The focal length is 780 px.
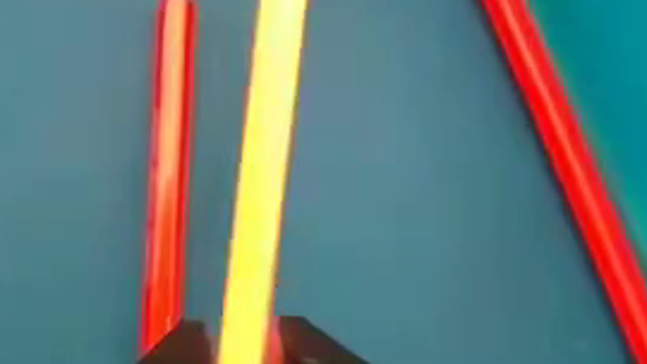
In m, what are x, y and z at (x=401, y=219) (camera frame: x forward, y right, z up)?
(0.164, 0.015, -0.008)

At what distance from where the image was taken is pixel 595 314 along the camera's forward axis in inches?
6.70

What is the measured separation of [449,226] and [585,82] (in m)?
0.04

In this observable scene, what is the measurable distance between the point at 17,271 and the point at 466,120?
9.7cm

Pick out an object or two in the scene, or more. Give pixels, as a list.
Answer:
- orange pencil (267, 140)

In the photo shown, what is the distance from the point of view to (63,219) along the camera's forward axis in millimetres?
149

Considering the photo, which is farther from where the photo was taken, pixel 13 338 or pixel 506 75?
pixel 506 75

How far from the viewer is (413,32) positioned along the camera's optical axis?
16.9 centimetres

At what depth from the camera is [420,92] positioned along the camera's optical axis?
6.62 inches

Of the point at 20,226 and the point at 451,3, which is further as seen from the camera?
the point at 451,3

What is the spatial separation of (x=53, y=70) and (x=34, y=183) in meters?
0.02

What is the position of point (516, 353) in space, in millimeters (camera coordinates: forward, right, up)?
(166, 38, -35)

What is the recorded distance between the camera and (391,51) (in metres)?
0.17

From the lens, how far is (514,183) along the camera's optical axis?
0.17m

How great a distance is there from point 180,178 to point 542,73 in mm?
76

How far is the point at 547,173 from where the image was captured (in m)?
0.17

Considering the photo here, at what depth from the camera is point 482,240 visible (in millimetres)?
167
